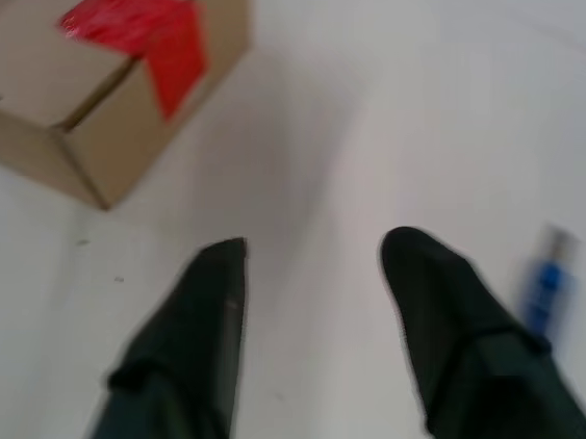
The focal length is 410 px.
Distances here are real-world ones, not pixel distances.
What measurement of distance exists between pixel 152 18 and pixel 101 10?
0.02m

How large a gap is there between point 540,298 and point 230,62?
0.674 feet

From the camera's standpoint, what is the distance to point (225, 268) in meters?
0.08

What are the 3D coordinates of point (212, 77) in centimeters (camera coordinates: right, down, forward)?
(-4.5, -8.0, 23.2)

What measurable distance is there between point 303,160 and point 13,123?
0.13 metres

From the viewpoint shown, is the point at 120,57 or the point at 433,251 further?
the point at 120,57

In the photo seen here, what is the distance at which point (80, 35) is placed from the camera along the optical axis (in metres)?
0.18

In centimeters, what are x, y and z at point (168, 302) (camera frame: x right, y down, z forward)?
(-2.2, 1.4, 7.2)

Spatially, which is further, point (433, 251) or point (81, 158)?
point (81, 158)

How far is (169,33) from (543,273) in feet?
0.68

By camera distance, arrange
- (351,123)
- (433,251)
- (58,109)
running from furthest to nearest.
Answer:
(351,123) > (58,109) > (433,251)

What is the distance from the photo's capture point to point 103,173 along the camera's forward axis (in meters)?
0.18

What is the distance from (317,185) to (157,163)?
3.45 inches

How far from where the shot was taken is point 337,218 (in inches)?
8.08

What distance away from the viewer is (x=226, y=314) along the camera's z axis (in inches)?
2.73

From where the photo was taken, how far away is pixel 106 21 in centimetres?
18.2

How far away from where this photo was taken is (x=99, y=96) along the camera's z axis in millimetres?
165

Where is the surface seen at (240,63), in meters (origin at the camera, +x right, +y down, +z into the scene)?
(-0.033, -0.098, 0.262)

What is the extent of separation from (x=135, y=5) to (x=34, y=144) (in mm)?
76

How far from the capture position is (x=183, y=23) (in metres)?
0.19

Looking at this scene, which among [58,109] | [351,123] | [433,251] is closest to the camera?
[433,251]

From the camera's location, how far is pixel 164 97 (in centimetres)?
20.1
